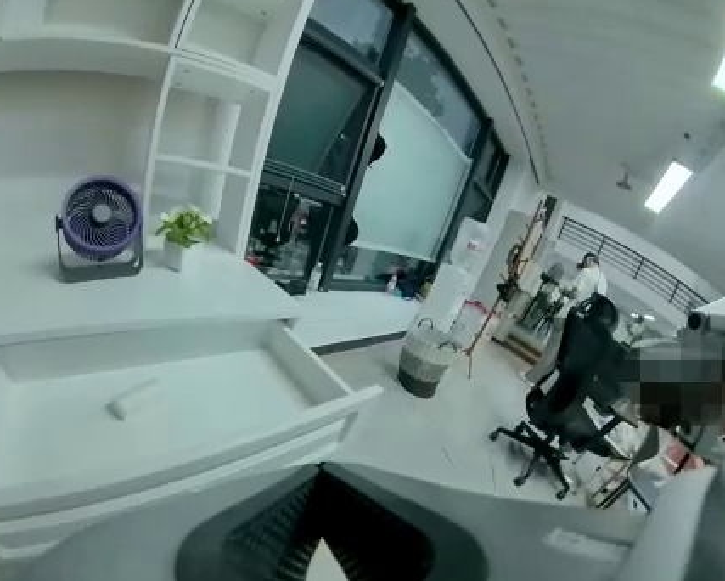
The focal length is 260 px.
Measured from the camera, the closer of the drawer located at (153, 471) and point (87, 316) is the drawer located at (153, 471).
